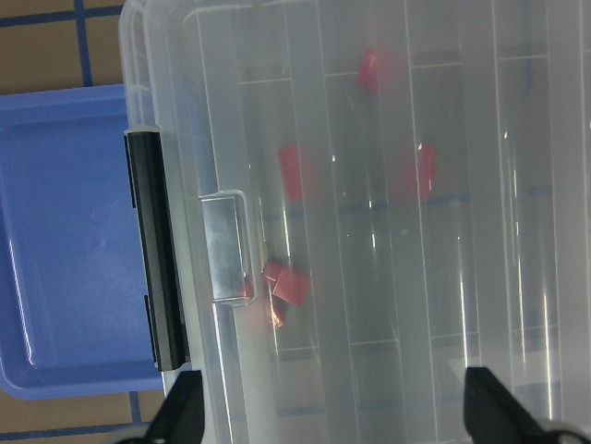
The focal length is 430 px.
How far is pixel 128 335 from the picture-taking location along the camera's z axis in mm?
482

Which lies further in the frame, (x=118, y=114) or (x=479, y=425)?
(x=118, y=114)

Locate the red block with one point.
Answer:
(290, 171)

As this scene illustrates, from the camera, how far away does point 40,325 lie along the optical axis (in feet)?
1.578

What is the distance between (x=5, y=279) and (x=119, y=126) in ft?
0.688

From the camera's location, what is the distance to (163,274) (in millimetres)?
284

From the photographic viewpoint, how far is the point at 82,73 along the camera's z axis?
45.1 centimetres

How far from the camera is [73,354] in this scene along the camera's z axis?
0.486 meters

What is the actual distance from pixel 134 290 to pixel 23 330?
0.445 feet

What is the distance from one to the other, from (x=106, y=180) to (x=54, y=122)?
8.1cm

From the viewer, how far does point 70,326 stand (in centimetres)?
48.2

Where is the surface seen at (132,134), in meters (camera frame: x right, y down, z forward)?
(-0.107, -0.058, 0.277)

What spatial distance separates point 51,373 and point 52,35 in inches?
14.53

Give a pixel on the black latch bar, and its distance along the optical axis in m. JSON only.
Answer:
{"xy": [158, 249], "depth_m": 0.282}

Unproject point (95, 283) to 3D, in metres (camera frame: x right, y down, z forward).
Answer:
(-0.224, 0.066, 0.475)

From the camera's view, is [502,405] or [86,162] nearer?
[502,405]

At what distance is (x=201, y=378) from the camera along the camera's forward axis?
0.469ft

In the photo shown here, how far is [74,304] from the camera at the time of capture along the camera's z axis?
478mm
